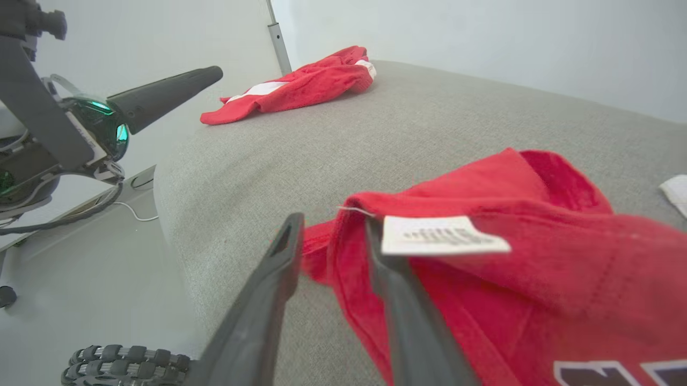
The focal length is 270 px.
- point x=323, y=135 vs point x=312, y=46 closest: Point x=323, y=135
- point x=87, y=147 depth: 167 mm
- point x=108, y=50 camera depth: 725 mm
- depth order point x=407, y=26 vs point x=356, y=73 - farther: Point x=407, y=26
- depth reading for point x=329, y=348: 156 mm
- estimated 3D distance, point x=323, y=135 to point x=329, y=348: 227 mm
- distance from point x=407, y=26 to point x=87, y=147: 664 mm
